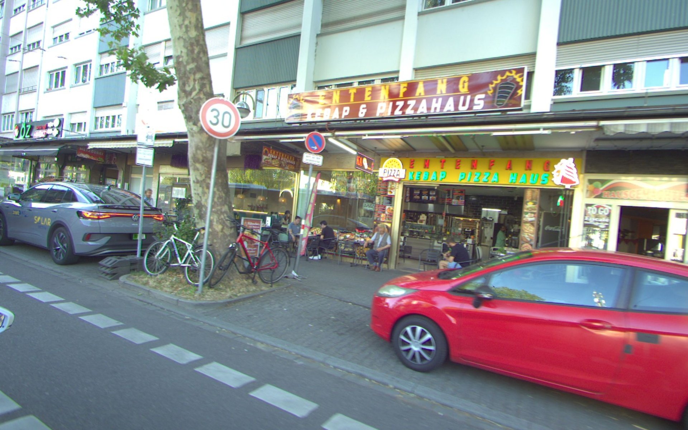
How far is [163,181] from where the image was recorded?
16362 millimetres

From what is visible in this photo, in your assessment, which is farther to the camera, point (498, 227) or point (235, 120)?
point (498, 227)

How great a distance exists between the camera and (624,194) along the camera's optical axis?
7.64 meters

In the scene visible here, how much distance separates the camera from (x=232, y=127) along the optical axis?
550cm

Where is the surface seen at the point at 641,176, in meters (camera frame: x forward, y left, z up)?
(7.51, -6.28, 0.98)

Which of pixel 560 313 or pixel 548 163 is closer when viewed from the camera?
pixel 560 313

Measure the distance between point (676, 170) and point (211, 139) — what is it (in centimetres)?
896

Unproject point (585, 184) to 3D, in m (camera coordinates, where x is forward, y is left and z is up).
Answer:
(7.99, -5.42, 0.86)

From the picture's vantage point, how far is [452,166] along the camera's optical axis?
9423mm

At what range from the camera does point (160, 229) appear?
21.4 ft

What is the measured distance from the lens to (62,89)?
21418mm

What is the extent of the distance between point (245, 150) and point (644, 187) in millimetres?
11363

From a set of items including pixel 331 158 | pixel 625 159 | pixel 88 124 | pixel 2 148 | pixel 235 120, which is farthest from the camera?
pixel 2 148

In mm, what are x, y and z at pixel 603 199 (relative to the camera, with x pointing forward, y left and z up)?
(7835, -5707, 538)

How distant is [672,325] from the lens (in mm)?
2872

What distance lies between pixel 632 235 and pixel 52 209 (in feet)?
54.8

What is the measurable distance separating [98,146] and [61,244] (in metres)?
9.69

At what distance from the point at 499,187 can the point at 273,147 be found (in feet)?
22.9

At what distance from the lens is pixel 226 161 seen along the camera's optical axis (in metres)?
5.49

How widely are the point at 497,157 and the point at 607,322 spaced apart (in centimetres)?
658

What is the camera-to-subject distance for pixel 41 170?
73.5ft

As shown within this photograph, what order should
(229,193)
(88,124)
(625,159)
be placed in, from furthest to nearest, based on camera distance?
(88,124) → (625,159) → (229,193)

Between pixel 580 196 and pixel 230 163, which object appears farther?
pixel 580 196
